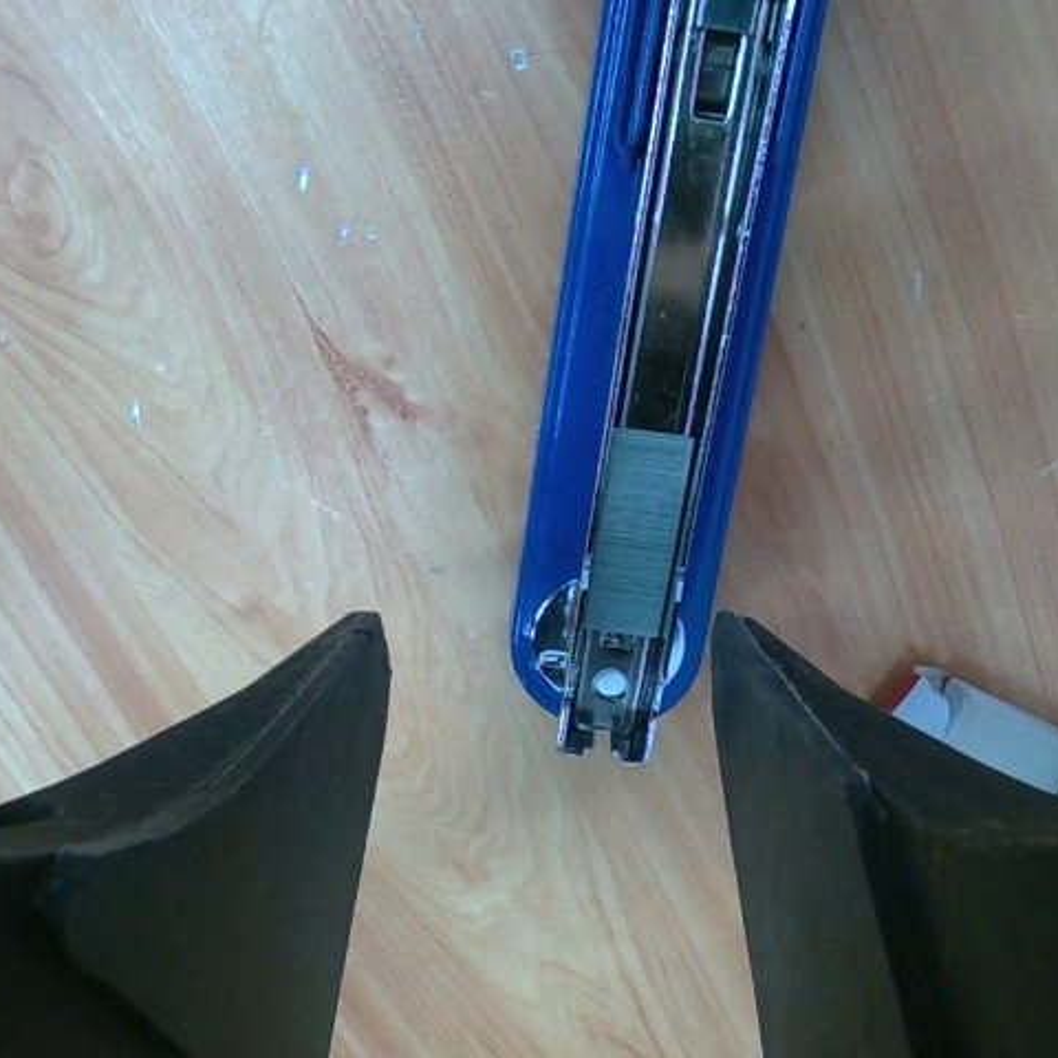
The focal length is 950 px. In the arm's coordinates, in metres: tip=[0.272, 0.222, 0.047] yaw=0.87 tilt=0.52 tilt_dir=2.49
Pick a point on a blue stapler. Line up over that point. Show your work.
Blue stapler: at (704, 60)
Where the gripper would land: (517, 594)
Gap right in the picture ≈ 0.027 m
Gap up in the picture ≈ 0.083 m
Picture right, in the arm's axes = (cos(yaw), sin(yaw)) = (cos(0.87), sin(0.87)) = (0.645, 0.764)
Picture up, in the arm's axes = (-sin(yaw), cos(yaw)) = (-0.764, 0.645)
Move = gap right × picture right + gap up × picture up = 0.027 × (0.645, 0.764) + 0.083 × (-0.764, 0.645) = (-0.046, 0.074) m
Target = tip + move = (0.272, 0.222) + (-0.046, 0.074) = (0.226, 0.296) m
Length of the move = √((-0.046)² + 0.074²) = 0.087 m
Lined up to begin with (within 0.02 m)? 0.087 ≥ 0.02, so no
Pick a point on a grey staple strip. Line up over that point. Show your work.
Grey staple strip: at (644, 472)
Where the gripper would land: (517, 594)
Gap right in the picture ≈ 0.021 m
Gap up in the picture ≈ 0.026 m
Picture right, in the arm's axes = (cos(yaw), sin(yaw)) = (cos(0.87), sin(0.87)) = (0.645, 0.764)
Picture up, in the arm's axes = (-sin(yaw), cos(yaw)) = (-0.764, 0.645)
Move = gap right × picture right + gap up × picture up = 0.021 × (0.645, 0.764) + 0.026 × (-0.764, 0.645) = (-0.006, 0.033) m
Target = tip + move = (0.272, 0.222) + (-0.006, 0.033) = (0.266, 0.255) m
Length of the move = √((-0.006)² + 0.033²) = 0.034 m
Lined up to begin with (within 0.02 m)? 0.034 ≥ 0.02, so no
